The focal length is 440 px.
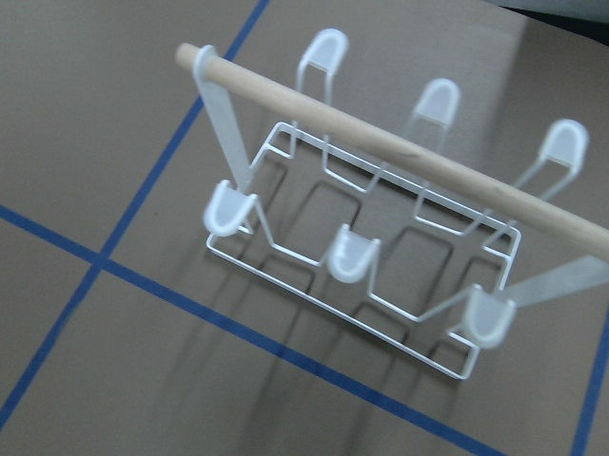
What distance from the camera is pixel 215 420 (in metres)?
0.332

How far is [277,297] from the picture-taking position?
0.360m

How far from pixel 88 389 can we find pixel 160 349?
0.061 meters

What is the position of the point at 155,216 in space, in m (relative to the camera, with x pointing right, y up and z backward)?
(-0.130, 0.009, -0.382)

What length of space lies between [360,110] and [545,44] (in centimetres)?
20.2

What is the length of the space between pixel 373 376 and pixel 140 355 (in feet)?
0.603

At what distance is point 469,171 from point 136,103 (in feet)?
1.086

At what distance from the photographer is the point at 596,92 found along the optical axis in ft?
1.372

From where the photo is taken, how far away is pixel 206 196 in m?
0.387

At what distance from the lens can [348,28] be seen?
442mm

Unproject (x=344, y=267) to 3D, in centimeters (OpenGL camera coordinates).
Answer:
(1.8, -1.9, -20.5)

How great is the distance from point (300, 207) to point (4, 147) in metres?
0.279

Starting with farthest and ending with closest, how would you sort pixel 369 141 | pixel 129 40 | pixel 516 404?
1. pixel 129 40
2. pixel 516 404
3. pixel 369 141

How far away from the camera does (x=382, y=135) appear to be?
20.9cm

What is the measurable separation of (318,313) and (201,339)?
9.6 cm

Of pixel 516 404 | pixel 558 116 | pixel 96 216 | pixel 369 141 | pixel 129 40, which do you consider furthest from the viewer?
pixel 129 40

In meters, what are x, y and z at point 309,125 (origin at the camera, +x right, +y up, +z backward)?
(0.002, 0.050, -0.219)

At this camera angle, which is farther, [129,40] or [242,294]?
[129,40]

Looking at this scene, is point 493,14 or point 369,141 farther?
point 493,14

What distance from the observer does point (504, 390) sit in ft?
1.110

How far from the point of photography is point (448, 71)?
1.397 feet

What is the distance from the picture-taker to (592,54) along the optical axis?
43.1 centimetres

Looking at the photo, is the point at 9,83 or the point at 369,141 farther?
the point at 9,83
